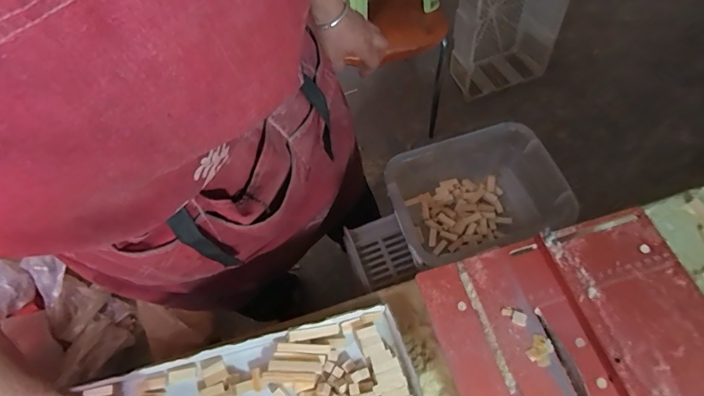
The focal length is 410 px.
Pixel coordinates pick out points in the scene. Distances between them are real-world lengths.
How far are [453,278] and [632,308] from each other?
0.531 ft

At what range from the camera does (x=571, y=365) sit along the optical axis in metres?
0.344

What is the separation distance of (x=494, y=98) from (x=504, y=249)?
4.113ft

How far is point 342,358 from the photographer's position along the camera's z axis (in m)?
0.463

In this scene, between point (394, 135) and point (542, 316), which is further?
point (394, 135)

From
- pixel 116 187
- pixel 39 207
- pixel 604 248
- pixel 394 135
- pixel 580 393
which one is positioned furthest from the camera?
pixel 394 135

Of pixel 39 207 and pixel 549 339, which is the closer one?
pixel 39 207

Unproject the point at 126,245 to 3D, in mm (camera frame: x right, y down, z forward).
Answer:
(-203, 43, 366)

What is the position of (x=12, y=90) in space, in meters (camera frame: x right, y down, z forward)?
(-0.140, -0.044, 0.168)

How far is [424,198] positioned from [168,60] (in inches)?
20.98

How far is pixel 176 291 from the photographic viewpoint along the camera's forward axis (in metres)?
0.543

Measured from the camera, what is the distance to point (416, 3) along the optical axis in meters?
1.148

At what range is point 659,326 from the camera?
1.171 ft

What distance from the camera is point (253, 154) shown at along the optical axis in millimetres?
389

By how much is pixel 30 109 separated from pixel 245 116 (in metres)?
0.106

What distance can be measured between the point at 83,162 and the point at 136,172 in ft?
0.081

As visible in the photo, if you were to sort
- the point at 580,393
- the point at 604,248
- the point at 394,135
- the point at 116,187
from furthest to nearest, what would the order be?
the point at 394,135
the point at 604,248
the point at 580,393
the point at 116,187

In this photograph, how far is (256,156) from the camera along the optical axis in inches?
15.06

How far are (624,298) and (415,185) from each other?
0.371m

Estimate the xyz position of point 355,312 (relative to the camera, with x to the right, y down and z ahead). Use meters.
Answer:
(0.004, 0.131, 0.464)

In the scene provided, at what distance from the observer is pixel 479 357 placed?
0.360 m

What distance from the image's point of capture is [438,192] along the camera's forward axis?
677 millimetres

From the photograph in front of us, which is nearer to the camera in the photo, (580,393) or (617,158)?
(580,393)
